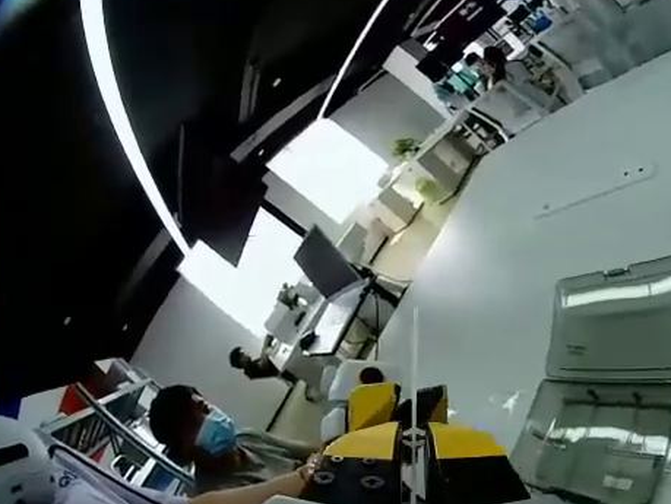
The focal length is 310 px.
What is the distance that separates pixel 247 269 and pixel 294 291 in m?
1.70

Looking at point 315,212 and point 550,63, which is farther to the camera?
point 315,212

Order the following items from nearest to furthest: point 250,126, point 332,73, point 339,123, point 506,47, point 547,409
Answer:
1. point 547,409
2. point 506,47
3. point 250,126
4. point 332,73
5. point 339,123

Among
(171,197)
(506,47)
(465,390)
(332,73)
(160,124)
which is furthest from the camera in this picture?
(332,73)

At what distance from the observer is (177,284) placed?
4.14 metres

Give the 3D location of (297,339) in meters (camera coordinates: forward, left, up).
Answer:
(2.235, 0.298, -0.643)

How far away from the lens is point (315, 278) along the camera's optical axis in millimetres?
1214

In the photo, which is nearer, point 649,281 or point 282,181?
point 649,281

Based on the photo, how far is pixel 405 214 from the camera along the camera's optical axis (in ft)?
16.12

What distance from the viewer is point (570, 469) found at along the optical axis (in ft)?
0.58

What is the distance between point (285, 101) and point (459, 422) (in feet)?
15.56

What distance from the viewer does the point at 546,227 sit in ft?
1.66

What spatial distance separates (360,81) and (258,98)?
9.479 feet

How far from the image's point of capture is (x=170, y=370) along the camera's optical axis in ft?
12.68

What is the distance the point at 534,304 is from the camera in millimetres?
405

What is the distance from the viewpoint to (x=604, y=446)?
162 millimetres

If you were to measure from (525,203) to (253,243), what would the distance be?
166.30 inches

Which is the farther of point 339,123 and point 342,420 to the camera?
point 339,123

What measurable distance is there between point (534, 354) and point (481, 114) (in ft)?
6.72

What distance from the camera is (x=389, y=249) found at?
511.2 cm

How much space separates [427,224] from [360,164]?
74.99 inches

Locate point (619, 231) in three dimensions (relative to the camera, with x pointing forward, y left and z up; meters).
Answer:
(0.315, -0.414, 0.047)

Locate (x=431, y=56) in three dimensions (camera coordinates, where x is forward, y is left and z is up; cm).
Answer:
(326.8, -107.0, 258.1)
